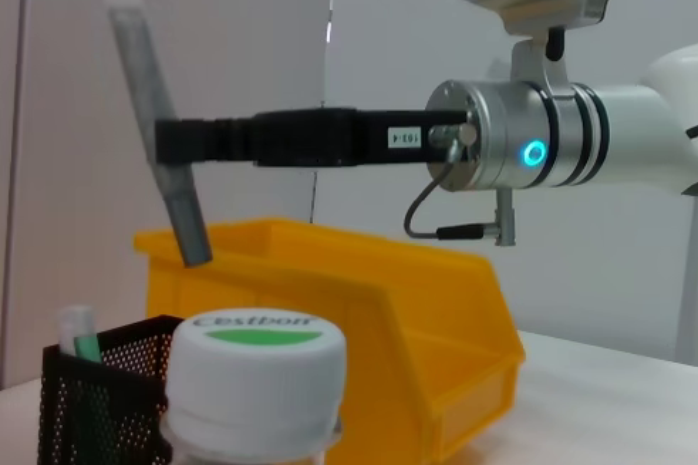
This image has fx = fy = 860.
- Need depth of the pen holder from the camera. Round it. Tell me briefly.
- About 0.34 m.
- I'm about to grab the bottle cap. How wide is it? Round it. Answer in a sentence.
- I'd estimate 0.03 m.
